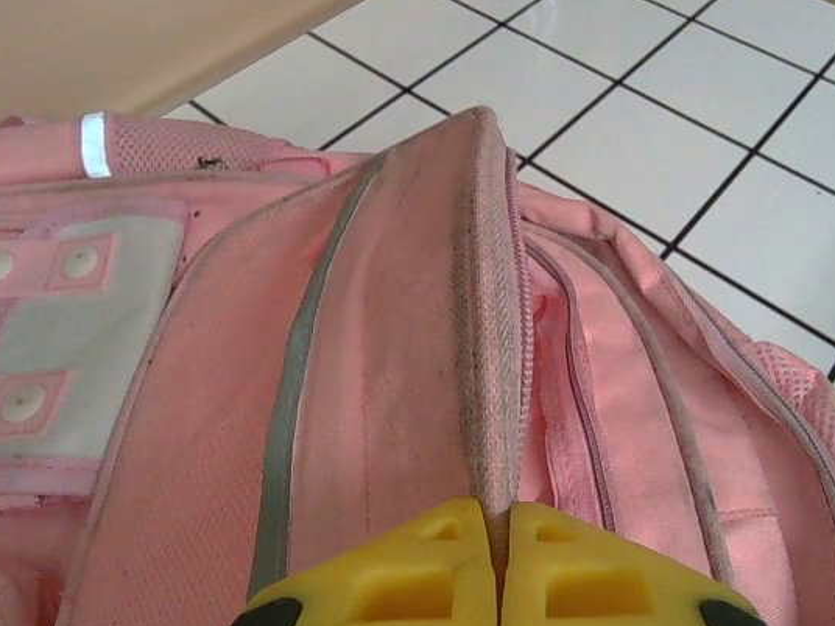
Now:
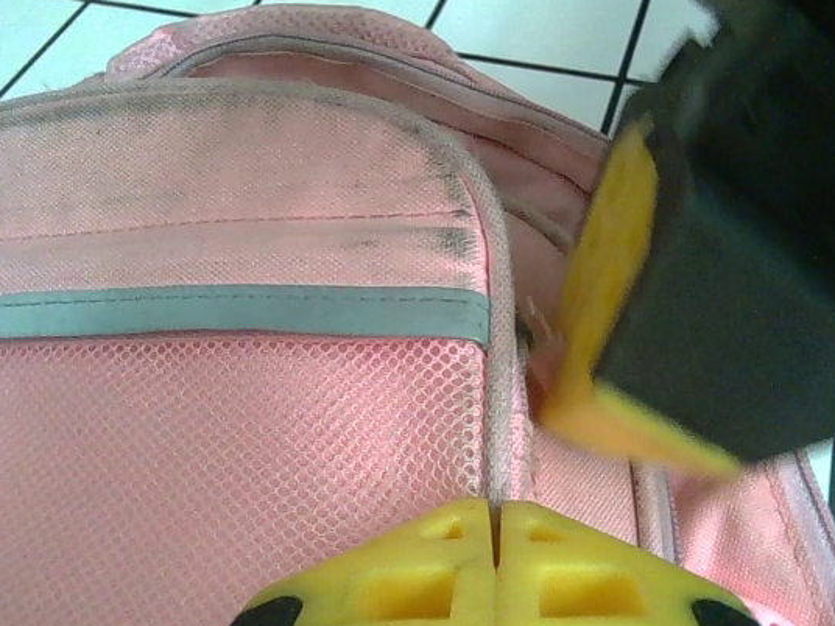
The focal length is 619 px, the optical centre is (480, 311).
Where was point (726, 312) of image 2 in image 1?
out of view
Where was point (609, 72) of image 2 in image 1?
out of view
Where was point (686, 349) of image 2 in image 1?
out of view
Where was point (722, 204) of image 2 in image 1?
out of view
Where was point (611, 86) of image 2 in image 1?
out of view
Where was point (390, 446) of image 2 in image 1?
out of view
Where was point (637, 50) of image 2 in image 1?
out of view
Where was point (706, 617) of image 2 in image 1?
on the gripper
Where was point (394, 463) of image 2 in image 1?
out of view
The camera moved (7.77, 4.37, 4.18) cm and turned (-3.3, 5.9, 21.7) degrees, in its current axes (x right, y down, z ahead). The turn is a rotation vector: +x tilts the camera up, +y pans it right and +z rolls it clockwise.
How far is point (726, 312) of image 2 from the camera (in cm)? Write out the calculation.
Match in image 1: out of view, so can't triangulate
Depth ~ 8.7 cm
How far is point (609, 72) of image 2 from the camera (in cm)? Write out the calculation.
Match in image 1: out of view, so can't triangulate
Depth ~ 27.9 cm
